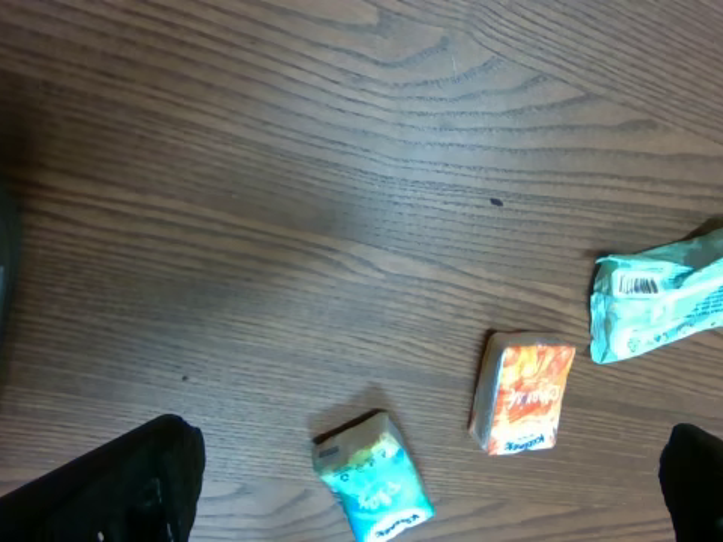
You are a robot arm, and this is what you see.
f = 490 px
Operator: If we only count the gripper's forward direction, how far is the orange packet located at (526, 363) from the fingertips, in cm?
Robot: 17.2cm
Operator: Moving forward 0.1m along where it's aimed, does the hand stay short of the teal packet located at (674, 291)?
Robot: yes
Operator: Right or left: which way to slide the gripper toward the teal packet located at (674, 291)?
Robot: right
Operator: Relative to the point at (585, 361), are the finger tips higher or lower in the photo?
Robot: lower
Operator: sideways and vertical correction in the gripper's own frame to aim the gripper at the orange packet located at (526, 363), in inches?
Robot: 2.4in to the right, then 4.3in down
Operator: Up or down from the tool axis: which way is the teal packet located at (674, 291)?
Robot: down
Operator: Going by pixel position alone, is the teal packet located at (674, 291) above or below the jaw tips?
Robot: above
